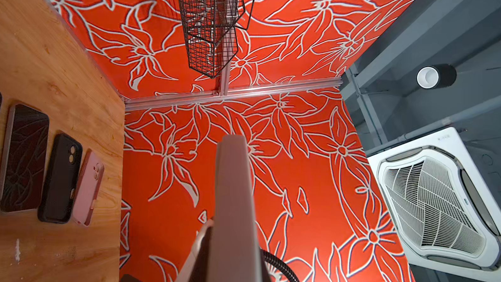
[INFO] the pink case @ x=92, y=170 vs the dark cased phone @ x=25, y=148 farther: the pink case
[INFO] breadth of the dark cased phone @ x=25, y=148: 2.5 inches
